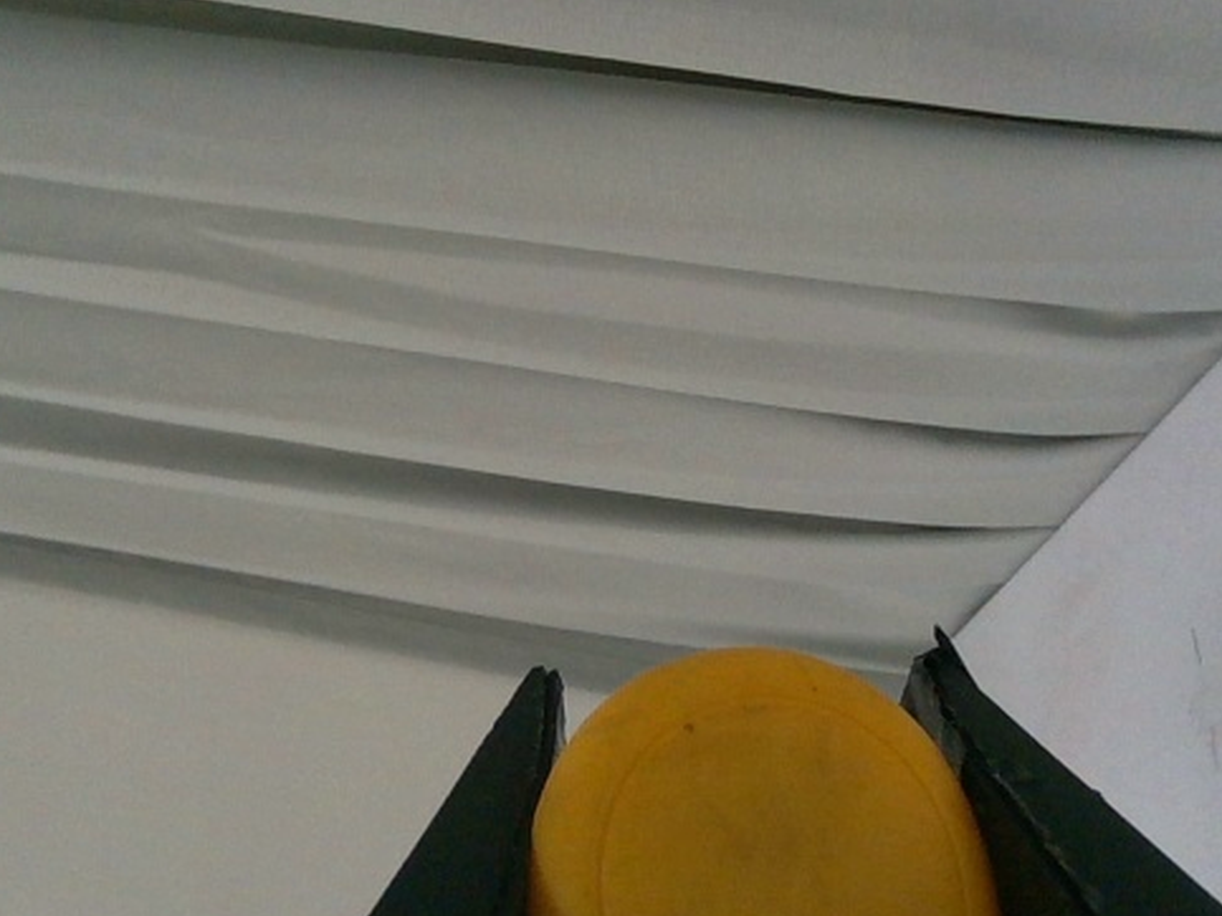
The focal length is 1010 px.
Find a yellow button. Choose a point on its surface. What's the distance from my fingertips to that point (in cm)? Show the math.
Where the fingertips would meet: pixel (696, 681), depth ≈ 10.0 cm
Yellow button: pixel (762, 874), depth ≈ 7.4 cm
Ahead = object depth − fingertip depth = 7.4 − 10.0 = -2.6 cm
Right of the fingertips ≈ 0.3 cm
Down from the fingertips ≈ 0.8 cm
Straight-line distance = √(ahead² + right² + down²) = √((-2.6)² + 0.3² + 0.8²) = 2.7 cm
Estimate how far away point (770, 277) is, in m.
0.470
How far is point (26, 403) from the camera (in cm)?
61.1
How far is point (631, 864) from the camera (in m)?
0.073
